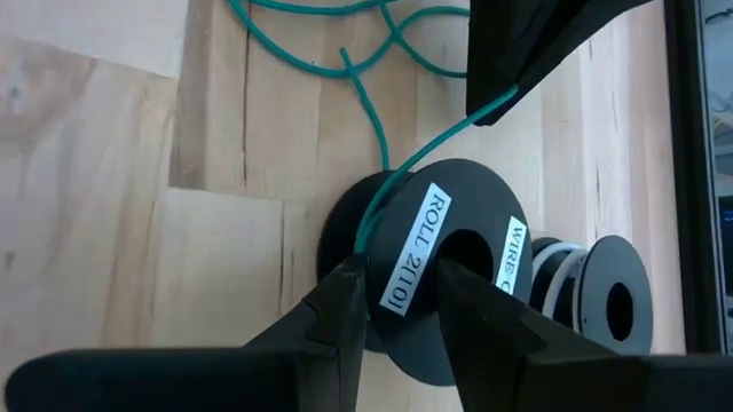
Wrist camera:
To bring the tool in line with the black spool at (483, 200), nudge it right.
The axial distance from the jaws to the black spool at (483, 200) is 1.4 centimeters.
